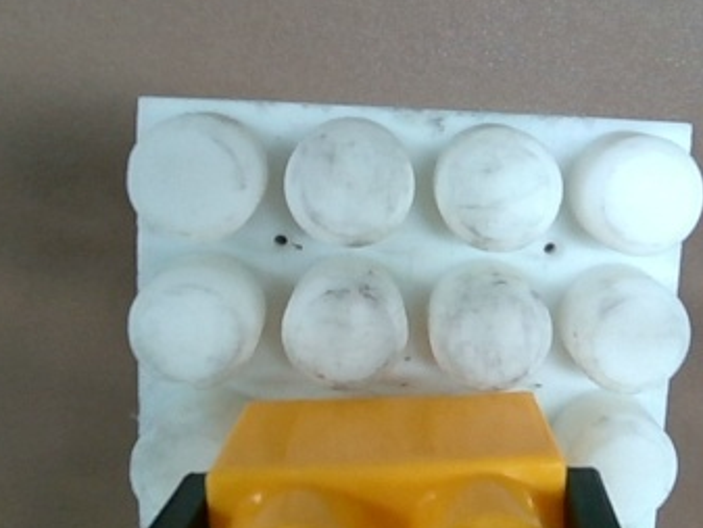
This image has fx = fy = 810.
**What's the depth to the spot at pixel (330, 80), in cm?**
Around 18.7 cm.

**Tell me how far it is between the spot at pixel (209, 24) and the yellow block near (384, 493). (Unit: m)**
It's about 0.109 m.

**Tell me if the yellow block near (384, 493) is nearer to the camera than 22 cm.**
yes

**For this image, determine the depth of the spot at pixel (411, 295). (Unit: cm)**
That's 19.0 cm.

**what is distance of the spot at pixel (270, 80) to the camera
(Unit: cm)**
Roughly 18.7 cm from the viewpoint.

